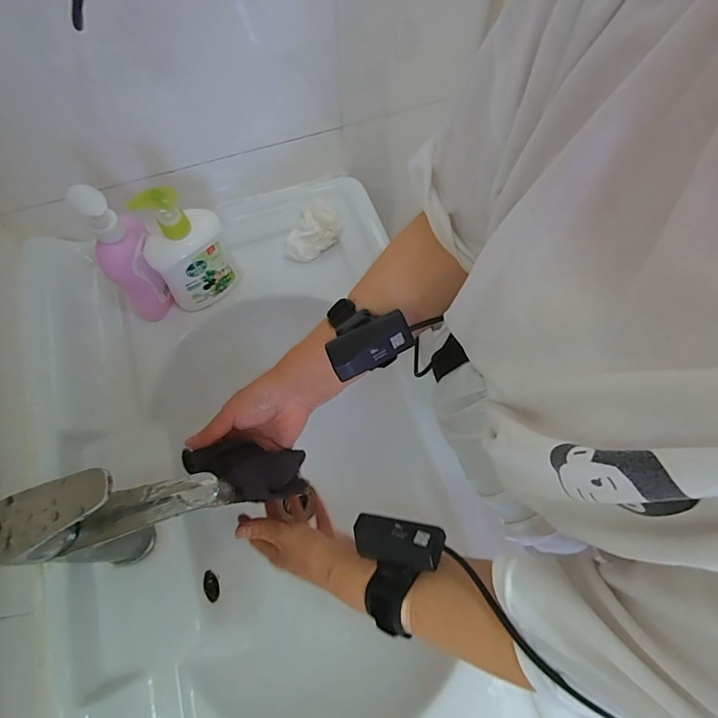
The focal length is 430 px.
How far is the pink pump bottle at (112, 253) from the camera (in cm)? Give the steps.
Edges: (88, 185), (155, 322)
Real span ~ 17.3 cm
Span in pixels = sqrt((155 - 88)**2 + (322 - 185)**2) = 153 px
Distance from the camera = focal length * real span / span in pixels = 430 * 17.3 / 153 = 48.6 cm
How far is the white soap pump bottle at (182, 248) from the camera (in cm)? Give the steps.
Edges: (163, 185), (202, 309)
Real span ~ 15.2 cm
Span in pixels = sqrt((202 - 163)**2 + (309 - 185)**2) = 130 px
Distance from the camera = focal length * real span / span in pixels = 430 * 15.2 / 130 = 50.3 cm
